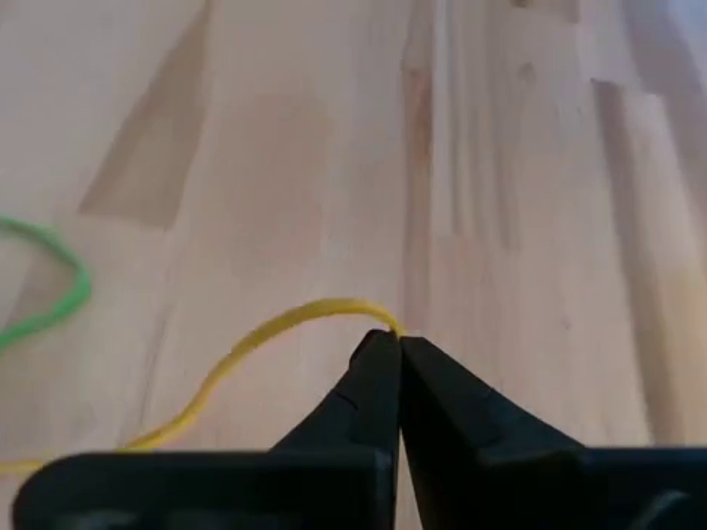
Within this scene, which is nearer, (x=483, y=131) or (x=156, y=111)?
(x=156, y=111)

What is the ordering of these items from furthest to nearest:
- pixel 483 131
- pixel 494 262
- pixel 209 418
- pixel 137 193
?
1. pixel 483 131
2. pixel 494 262
3. pixel 137 193
4. pixel 209 418

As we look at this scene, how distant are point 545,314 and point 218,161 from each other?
13.8 centimetres

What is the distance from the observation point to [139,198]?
0.546 feet

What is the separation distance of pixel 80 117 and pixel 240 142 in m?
0.058

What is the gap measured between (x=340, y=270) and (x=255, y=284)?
0.031m

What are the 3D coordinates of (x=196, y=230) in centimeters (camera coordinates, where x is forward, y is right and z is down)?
(16.6, -5.5, -1.2)

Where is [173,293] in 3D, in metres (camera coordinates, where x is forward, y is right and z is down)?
(0.156, -0.059, 0.009)

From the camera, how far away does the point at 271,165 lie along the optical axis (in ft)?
0.605

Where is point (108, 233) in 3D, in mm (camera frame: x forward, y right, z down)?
(159, -82, -11)

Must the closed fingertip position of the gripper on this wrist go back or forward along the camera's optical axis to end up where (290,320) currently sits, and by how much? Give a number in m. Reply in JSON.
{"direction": "forward", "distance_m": 0.049}

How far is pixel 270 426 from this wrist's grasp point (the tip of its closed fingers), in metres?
0.060

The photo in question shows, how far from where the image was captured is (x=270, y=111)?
19.5 cm

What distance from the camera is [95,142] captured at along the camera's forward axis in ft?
0.563

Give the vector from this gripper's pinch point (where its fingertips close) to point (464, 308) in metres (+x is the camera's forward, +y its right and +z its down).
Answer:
(0.069, 0.030, -0.003)

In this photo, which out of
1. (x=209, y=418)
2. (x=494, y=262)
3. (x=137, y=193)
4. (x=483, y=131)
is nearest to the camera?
(x=209, y=418)

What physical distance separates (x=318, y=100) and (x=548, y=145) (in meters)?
0.110

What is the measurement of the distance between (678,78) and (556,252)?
0.526ft

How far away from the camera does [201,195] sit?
173mm

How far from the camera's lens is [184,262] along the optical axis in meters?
0.161

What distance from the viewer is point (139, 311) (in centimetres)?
15.1

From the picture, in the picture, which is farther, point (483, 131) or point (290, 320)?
point (483, 131)

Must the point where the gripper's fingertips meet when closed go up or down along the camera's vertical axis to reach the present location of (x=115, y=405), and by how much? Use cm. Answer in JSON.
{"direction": "down", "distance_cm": 2.2}

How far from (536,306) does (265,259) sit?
10.5cm

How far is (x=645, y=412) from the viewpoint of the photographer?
17.7 cm

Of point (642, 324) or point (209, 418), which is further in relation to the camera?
point (642, 324)

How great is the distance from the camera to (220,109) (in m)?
0.190
